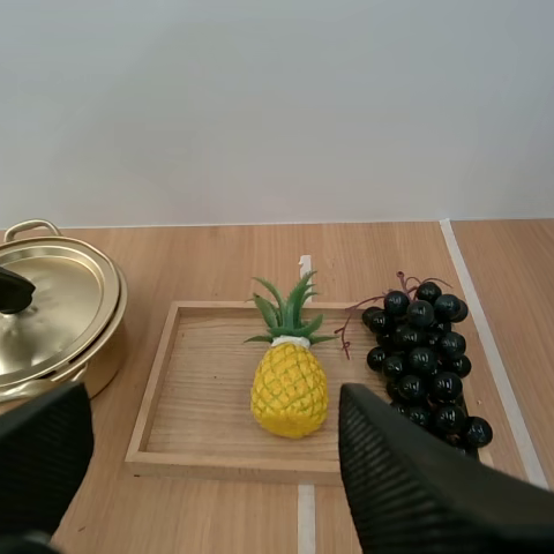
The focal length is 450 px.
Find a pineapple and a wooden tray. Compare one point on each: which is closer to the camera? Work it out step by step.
Pineapple: pixel (289, 389), depth ≈ 31.2 cm
Wooden tray: pixel (196, 429), depth ≈ 35.8 cm
Depths: 31.2 < 35.8
Answer: pineapple
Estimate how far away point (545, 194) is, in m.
0.496
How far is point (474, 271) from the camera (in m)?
0.466
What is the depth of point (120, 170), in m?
0.507
